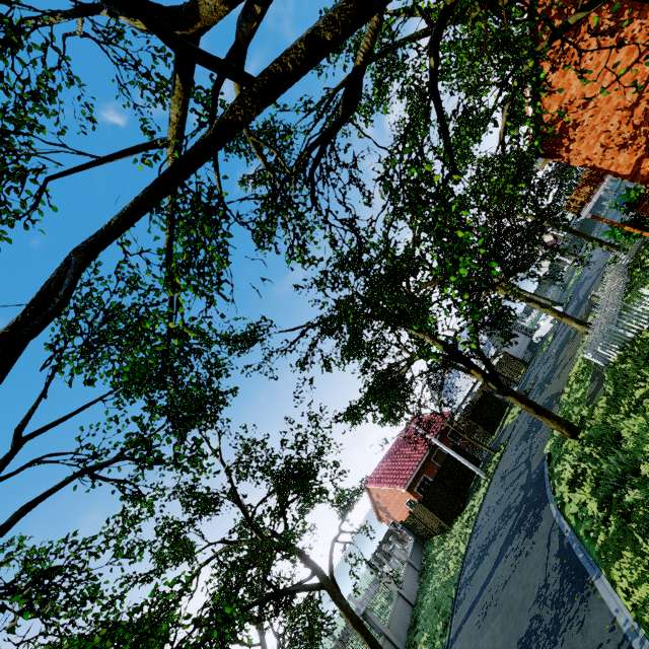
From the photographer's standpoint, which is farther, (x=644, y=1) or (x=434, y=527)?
(x=434, y=527)

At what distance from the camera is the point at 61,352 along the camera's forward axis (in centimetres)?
898

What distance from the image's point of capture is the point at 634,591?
6.15m

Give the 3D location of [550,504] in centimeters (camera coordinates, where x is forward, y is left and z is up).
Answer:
(1154, -802, -640)

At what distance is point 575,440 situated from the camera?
12.3 metres

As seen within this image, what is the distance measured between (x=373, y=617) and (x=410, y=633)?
2120 mm

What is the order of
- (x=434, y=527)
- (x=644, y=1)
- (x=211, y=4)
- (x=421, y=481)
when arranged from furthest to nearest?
(x=421, y=481)
(x=434, y=527)
(x=644, y=1)
(x=211, y=4)

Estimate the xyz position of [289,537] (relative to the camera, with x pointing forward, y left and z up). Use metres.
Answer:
(12.73, 1.37, -8.38)

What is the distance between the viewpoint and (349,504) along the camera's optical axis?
70.1ft

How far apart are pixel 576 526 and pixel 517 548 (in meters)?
3.47

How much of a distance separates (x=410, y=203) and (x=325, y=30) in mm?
3412

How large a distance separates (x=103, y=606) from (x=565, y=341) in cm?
3053

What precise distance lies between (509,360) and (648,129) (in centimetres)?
2539

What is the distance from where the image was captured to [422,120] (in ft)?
45.5

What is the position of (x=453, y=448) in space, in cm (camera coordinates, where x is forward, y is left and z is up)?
(2678, -1067, -1025)

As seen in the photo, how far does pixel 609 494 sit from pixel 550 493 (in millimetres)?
4011

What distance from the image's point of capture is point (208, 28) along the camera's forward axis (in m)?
4.47

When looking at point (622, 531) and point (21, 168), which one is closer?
point (21, 168)

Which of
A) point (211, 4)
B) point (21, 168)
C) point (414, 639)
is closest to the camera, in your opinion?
point (211, 4)

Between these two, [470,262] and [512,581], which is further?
[512,581]

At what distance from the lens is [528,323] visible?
62.5 meters

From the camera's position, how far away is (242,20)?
15.9 ft

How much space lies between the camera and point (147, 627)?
5.58 metres
